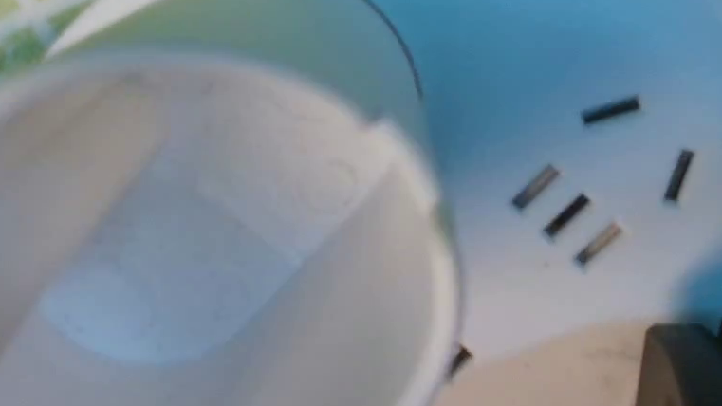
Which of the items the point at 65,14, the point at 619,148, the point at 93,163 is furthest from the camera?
the point at 65,14

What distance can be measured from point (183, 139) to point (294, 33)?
54 millimetres

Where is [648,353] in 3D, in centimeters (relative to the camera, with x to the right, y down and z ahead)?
(3.8, 2.0, 11.4)

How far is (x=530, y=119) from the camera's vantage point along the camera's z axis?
11.3 centimetres

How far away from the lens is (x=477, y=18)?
0.357ft

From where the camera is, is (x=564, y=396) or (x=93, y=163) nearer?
(x=93, y=163)

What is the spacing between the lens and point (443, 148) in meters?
0.12

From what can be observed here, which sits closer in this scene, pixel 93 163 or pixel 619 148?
pixel 93 163

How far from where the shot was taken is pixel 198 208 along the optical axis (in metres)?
0.12

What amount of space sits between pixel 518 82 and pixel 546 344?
4.0cm

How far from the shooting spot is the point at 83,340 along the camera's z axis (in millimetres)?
129

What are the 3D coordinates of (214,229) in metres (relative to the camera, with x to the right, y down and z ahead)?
(-0.021, 0.004, 0.122)

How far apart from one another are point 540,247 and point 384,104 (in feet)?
0.21

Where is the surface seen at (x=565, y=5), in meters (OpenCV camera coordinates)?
(0.026, -0.025, 0.108)

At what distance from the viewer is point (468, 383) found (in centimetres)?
12.9

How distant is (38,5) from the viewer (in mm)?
138

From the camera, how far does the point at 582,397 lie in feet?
0.42

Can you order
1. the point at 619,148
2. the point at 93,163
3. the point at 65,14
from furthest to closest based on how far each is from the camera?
the point at 65,14 → the point at 619,148 → the point at 93,163

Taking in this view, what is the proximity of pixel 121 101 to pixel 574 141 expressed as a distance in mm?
58

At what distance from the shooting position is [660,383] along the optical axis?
0.11 m

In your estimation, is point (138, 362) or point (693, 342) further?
point (138, 362)

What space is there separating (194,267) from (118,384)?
20mm

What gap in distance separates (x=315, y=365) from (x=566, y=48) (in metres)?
0.05
